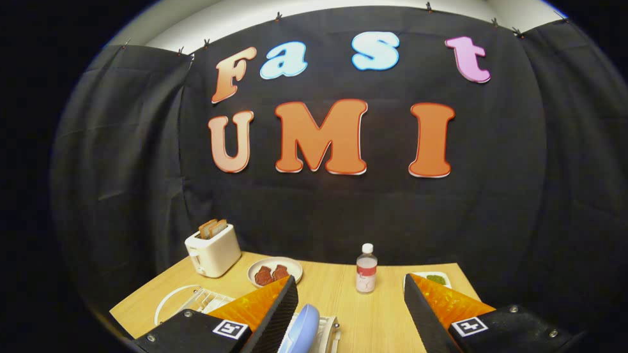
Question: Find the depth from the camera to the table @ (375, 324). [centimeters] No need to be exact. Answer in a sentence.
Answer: Judging by eye, the table @ (375, 324) is 36 cm from the camera.

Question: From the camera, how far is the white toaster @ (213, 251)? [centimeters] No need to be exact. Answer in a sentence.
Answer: From where the picture was taken, the white toaster @ (213, 251) is about 58 cm away.

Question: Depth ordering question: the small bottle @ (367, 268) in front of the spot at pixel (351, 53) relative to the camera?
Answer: Yes.

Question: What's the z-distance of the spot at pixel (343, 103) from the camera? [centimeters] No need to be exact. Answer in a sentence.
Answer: The distance from the camera to the spot at pixel (343, 103) is 66 cm.

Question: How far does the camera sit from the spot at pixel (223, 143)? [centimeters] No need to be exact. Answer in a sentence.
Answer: Along the camera's viewing axis, the spot at pixel (223, 143) is 85 cm out.

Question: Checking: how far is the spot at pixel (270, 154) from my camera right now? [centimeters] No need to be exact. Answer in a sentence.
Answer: In this image, the depth of the spot at pixel (270, 154) is roughly 78 cm.

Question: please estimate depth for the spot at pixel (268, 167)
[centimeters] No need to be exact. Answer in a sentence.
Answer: The depth of the spot at pixel (268, 167) is 79 cm.

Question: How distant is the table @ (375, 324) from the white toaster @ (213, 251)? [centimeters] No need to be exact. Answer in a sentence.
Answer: Measured in 3D, the distance from the white toaster @ (213, 251) to the table @ (375, 324) is 54 cm.

